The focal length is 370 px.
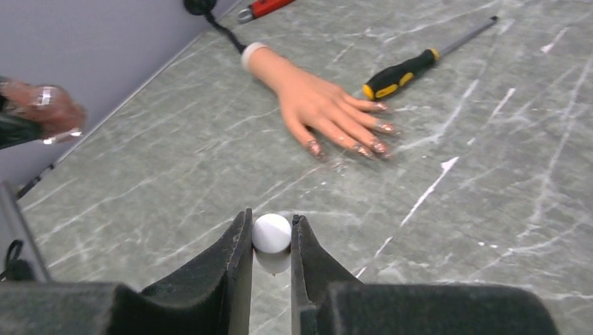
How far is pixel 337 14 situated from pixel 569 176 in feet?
1.31

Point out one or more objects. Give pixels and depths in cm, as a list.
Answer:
- white brush cap (272,234): 13.3 cm
- table (518,186): 36.6 cm
- nails (378,148): 41.7 cm
- screwdriver (398,68): 46.1 cm

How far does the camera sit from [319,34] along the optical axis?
0.59m

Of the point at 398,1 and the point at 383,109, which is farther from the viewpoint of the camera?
the point at 398,1

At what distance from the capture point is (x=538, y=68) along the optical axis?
432mm

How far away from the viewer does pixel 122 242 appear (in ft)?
1.57

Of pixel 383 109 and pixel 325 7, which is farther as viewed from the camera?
pixel 325 7

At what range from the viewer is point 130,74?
0.69 m

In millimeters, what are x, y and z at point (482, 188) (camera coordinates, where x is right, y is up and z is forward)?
(187, -22, 375)

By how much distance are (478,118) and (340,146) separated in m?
0.16

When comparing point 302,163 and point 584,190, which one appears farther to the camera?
point 302,163

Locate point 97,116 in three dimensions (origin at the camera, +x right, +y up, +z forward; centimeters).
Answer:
(-37.0, 9.5, 67.9)

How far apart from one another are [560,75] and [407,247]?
26.3 centimetres

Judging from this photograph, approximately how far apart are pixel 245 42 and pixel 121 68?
0.780 ft

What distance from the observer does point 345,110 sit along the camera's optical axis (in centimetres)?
45.6

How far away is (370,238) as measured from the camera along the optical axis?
1.255ft

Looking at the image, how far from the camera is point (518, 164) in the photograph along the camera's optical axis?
37.8cm

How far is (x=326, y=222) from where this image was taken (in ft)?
1.34
